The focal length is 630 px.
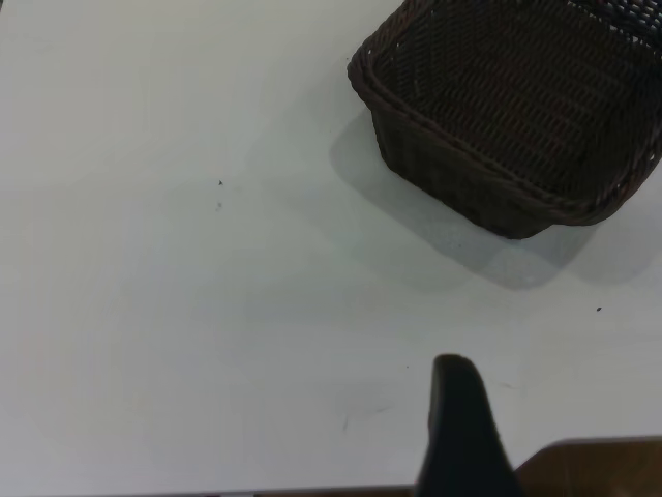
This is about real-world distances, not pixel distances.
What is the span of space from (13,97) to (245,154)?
0.203m

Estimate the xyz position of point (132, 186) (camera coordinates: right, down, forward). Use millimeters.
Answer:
(-160, -54, 497)

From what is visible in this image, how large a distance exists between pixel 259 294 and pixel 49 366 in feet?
0.485

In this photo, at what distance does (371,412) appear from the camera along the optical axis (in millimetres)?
419

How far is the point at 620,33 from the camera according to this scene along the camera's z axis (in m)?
0.552

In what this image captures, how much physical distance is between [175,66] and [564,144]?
1.090ft

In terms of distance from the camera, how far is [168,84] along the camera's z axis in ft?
1.785

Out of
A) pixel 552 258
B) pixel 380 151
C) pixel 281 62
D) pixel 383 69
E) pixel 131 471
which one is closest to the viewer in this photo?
pixel 131 471

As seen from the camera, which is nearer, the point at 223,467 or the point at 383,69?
the point at 223,467

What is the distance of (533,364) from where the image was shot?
436 millimetres

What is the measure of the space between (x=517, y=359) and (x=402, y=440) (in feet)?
0.322

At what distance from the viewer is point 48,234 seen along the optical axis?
0.477 m

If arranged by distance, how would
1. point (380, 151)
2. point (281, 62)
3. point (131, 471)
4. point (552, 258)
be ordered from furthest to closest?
point (281, 62) → point (380, 151) → point (552, 258) → point (131, 471)

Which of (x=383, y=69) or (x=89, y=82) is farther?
(x=89, y=82)

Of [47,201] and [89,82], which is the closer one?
[47,201]

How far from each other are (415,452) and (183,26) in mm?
417

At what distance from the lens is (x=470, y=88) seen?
0.535 metres

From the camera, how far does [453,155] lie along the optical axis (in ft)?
1.307

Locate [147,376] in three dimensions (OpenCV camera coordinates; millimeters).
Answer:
(-128, 81, 429)

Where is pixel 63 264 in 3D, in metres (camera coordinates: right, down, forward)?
(-0.200, 0.006, 0.466)

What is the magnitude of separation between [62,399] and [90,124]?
0.227 meters

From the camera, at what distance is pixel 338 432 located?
0.413 meters

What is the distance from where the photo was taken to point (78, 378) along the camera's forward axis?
428mm
